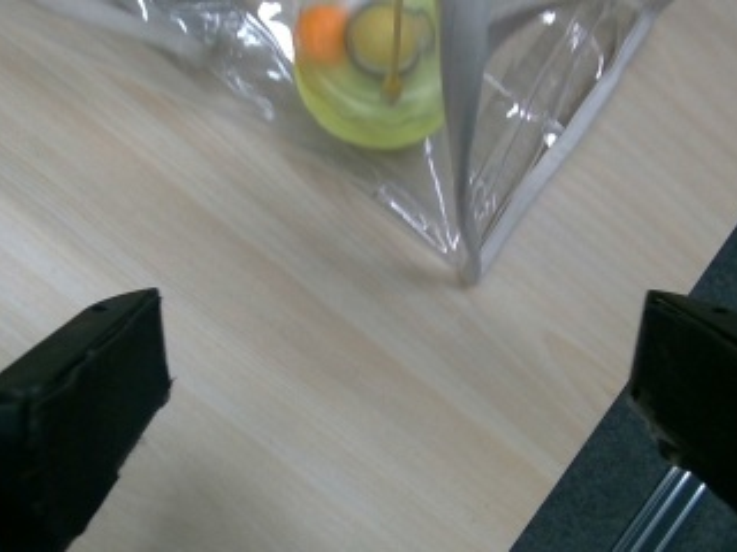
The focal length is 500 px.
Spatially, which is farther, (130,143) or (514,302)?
(514,302)

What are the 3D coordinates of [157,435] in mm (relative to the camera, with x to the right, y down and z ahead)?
(-110, 84, 258)

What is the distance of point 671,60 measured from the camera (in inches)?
12.18

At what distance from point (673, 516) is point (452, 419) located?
38.48 inches

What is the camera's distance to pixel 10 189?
0.819 feet

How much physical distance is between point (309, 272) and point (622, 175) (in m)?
0.195

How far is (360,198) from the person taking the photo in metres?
0.278

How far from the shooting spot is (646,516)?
0.982 m

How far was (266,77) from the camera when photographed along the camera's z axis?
27.0cm

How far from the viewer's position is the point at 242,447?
0.867ft

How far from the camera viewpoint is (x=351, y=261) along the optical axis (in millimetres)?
276

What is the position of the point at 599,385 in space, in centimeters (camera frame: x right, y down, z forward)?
(13.5, 6.4, 29.6)

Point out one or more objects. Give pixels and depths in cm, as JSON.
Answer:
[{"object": "metal rail", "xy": [671, 507], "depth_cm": 99.0}]

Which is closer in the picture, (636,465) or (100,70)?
(100,70)

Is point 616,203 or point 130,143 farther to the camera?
point 616,203

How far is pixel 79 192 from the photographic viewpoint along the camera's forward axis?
0.835 ft

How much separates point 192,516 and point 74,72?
24.2cm

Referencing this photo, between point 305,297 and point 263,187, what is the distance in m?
0.064
